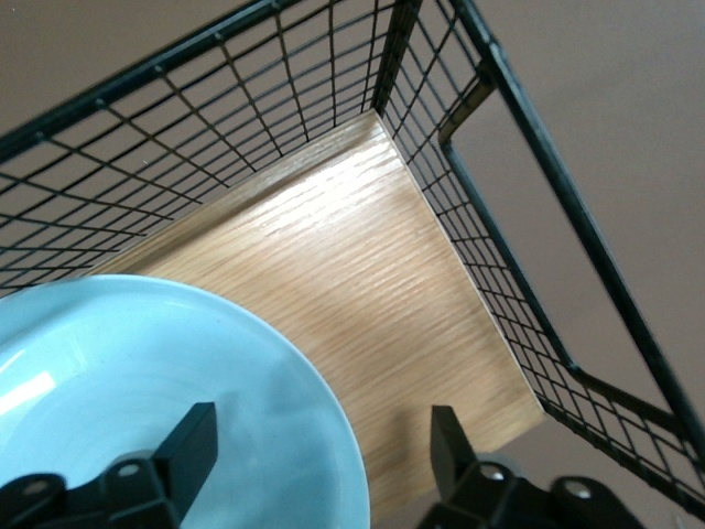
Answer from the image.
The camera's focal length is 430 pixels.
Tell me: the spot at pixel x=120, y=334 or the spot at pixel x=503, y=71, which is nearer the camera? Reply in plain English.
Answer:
Pretty sure it's the spot at pixel x=503, y=71.
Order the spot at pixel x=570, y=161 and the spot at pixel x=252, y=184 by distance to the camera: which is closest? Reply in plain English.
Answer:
Pretty sure it's the spot at pixel x=252, y=184.
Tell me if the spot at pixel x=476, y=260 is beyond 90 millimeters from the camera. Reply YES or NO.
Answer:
YES
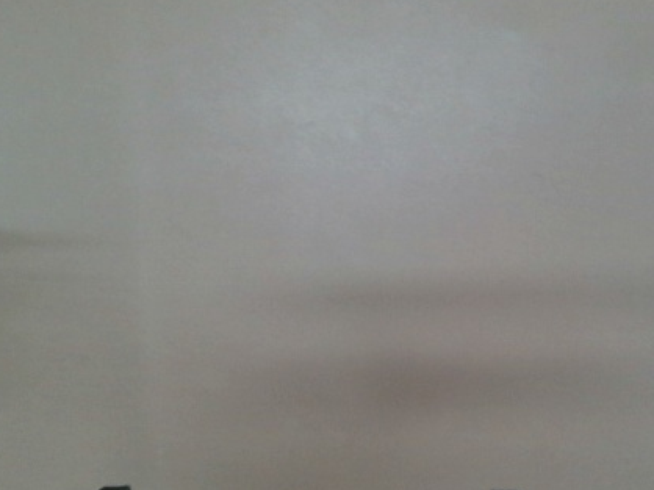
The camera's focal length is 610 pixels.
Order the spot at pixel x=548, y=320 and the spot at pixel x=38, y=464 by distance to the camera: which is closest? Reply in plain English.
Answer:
Pretty sure it's the spot at pixel x=548, y=320.
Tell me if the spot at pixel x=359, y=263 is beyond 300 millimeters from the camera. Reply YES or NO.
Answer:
YES
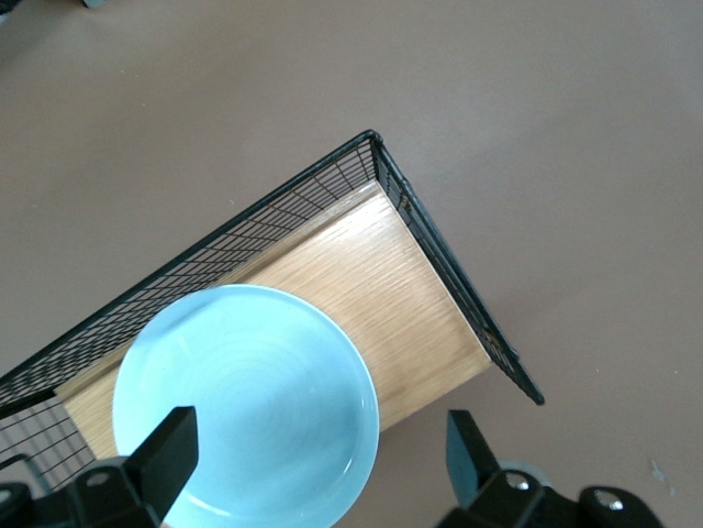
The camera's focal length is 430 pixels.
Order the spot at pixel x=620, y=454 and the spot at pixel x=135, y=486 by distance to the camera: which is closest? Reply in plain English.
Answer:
Pretty sure it's the spot at pixel x=135, y=486.
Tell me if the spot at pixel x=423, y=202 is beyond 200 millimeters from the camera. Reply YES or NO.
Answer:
YES
